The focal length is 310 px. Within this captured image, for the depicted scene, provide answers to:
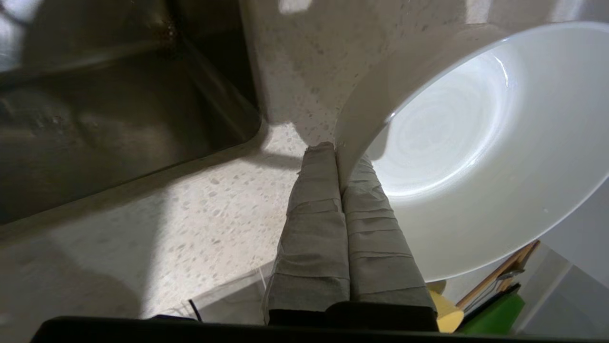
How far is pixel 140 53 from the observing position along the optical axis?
0.33 m

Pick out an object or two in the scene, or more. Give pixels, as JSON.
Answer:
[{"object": "sink", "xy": [95, 109]}, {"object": "speckled bench", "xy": [200, 209]}]
